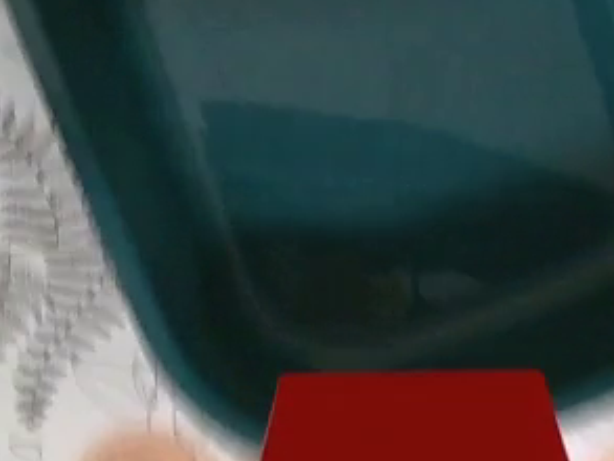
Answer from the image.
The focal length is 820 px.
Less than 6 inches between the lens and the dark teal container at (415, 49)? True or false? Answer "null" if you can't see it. false
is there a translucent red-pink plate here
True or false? false
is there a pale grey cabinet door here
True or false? false
